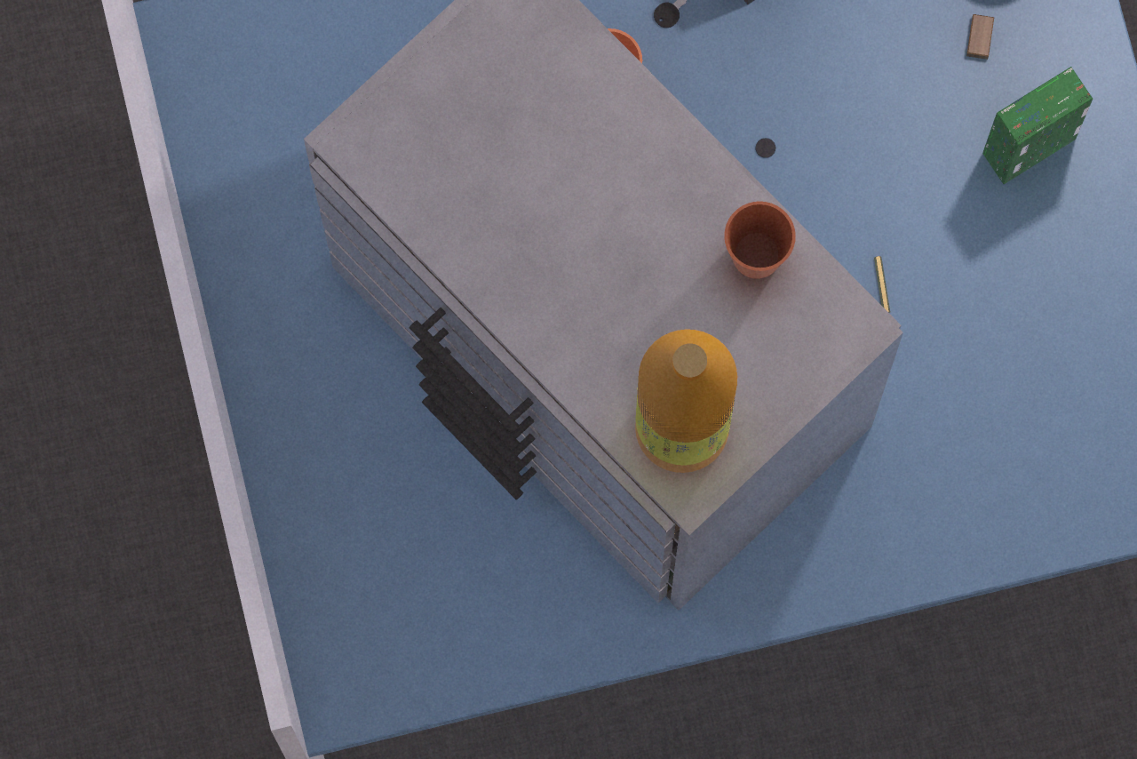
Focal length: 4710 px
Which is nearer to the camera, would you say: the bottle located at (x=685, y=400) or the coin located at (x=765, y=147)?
the bottle
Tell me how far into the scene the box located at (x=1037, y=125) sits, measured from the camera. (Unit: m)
4.78 m
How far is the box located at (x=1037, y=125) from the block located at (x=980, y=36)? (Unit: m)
0.21 m
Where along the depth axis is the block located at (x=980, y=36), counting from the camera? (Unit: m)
4.96 m
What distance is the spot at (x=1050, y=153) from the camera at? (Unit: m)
4.93 m
